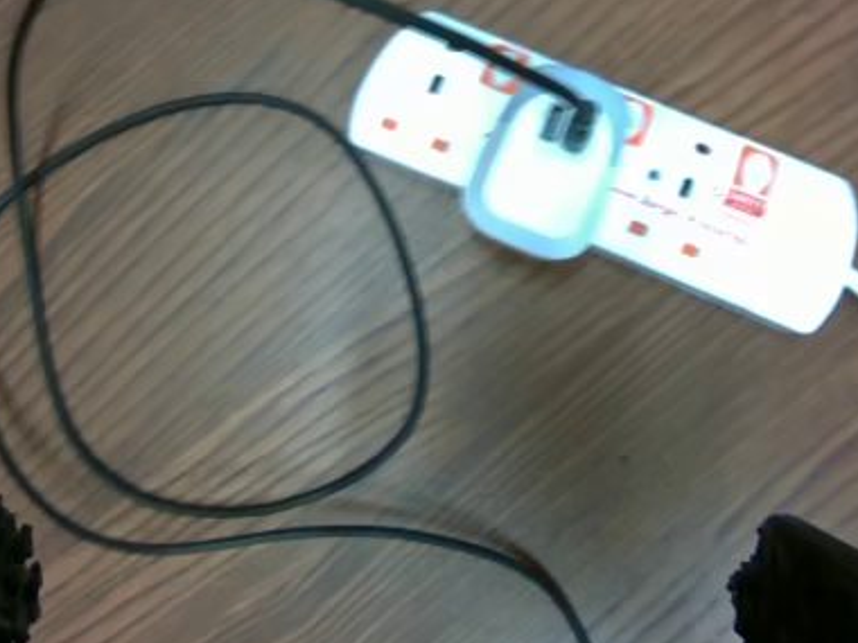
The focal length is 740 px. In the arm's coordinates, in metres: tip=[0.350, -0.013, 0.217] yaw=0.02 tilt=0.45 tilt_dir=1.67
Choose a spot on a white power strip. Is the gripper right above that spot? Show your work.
White power strip: pixel (730, 217)
Going straight down, the gripper lands at: (421, 370)
Error right in the image ≈ 0.121 m
Error up in the image ≈ 0.065 m
Image right, in the arm's axes = (cos(yaw), sin(yaw)) = (cos(0.02), sin(0.02)) = (1.000, 0.020)
Image up, in the arm's axes = (-sin(yaw), cos(yaw)) = (-0.020, 1.000)
Move = error right × image right + error up × image up = 0.121 × (1.000, 0.020) + 0.065 × (-0.020, 1.000) = (0.120, 0.067) m
Target = tip + move = (0.350, -0.013) + (0.120, 0.067) = (0.470, 0.054) m
Length of the move = √(0.120² + 0.067²) = 0.137 m
Lined up (within 0.02 m)? 0.137 ≥ 0.02, so no
